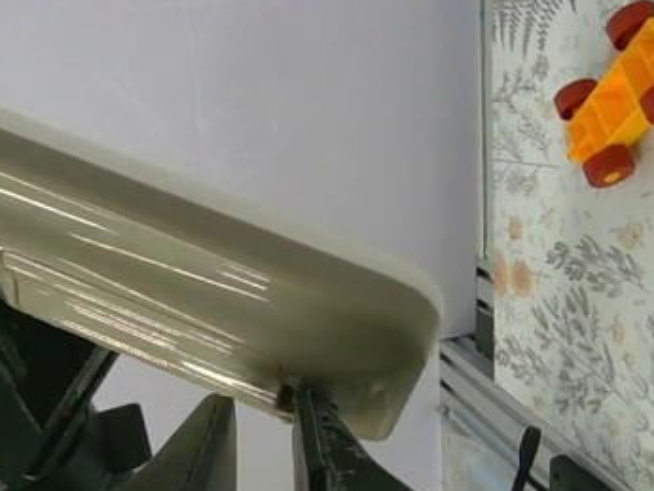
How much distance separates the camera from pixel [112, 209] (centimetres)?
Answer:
13.7 centimetres
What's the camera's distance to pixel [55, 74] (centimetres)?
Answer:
63.9 centimetres
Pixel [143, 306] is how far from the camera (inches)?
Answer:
5.8 inches
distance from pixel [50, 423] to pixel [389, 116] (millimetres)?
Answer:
566 millimetres
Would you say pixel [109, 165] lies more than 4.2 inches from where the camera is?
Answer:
yes
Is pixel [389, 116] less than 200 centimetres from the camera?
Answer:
yes
